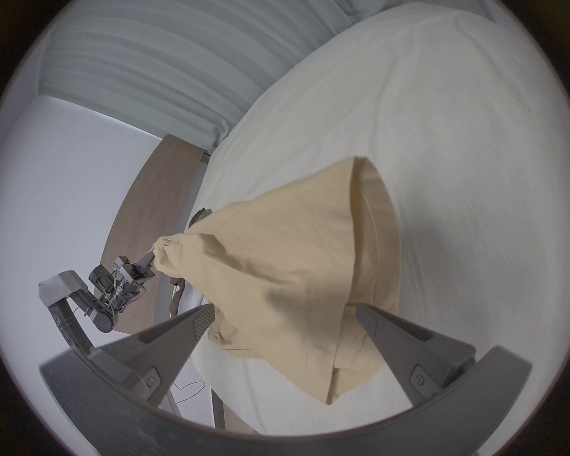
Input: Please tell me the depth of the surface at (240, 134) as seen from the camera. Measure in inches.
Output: 29
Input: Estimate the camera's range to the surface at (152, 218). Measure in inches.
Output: 32
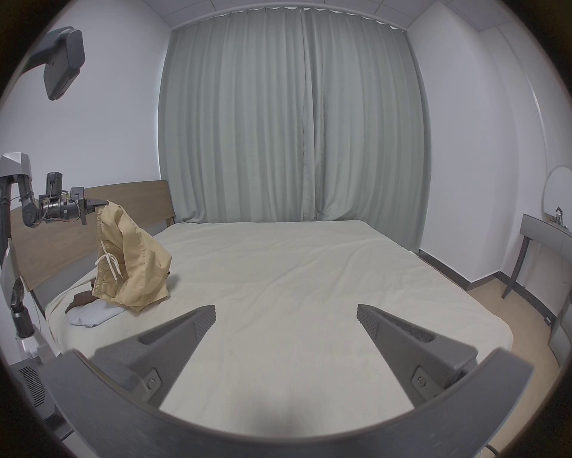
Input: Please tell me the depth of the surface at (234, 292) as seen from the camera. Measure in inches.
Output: 21
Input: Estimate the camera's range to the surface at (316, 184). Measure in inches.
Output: 53
